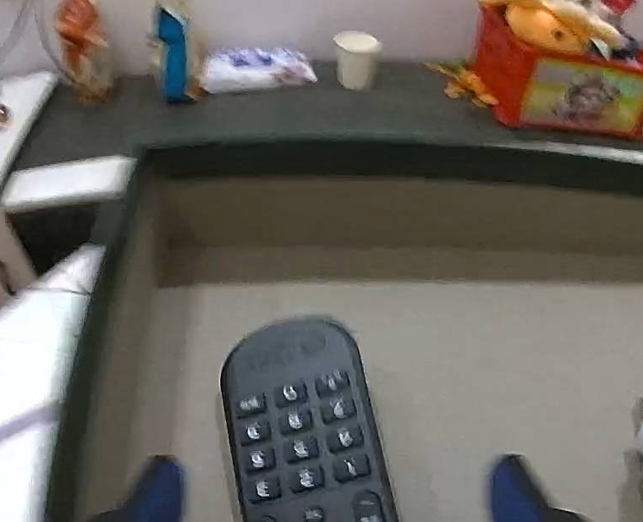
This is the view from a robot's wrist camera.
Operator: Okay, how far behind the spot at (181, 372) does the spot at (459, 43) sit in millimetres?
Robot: 808 millimeters
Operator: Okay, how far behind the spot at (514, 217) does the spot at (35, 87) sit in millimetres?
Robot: 672 millimeters
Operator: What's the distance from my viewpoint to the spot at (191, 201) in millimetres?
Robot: 189 millimeters
